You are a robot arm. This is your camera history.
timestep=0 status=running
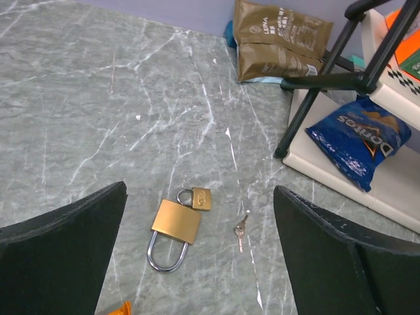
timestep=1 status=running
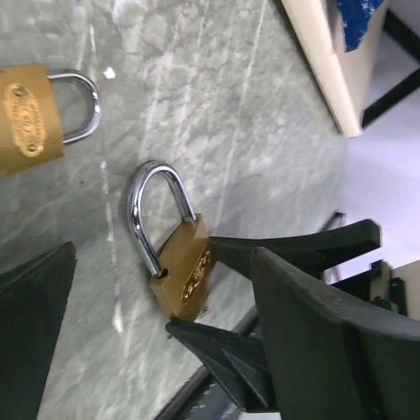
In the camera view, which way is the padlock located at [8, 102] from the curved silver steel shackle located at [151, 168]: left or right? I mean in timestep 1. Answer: Left
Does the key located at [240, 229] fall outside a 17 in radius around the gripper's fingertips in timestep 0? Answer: Nope
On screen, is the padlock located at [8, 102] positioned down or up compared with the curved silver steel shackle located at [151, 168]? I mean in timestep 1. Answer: Up
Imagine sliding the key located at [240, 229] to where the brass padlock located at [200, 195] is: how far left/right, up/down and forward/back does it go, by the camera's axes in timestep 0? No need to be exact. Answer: Left: 3 in, then up: 2 in, then back: 0 in
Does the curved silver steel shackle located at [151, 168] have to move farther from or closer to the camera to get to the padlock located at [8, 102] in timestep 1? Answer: Closer
